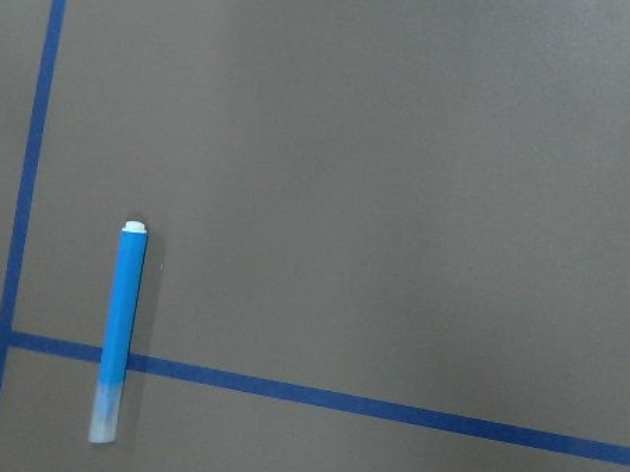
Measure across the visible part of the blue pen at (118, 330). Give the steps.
Real size ≈ 13.4 cm
Opposite edges: (100, 442), (136, 222)
Apparent size = √((136 - 100)² + (442 - 222)²) = 223 px
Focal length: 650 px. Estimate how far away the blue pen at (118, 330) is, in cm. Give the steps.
Depth = focal length · real size / apparent size = 650 · 13.4 / 223 = 39.1 cm
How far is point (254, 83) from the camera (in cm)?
40.3
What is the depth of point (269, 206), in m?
0.396
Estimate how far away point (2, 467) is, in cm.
40.6
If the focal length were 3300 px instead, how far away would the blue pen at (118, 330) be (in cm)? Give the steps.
Depth = focal length · real size / apparent size = 3300 · 13.4 / 223 = 198.3 cm
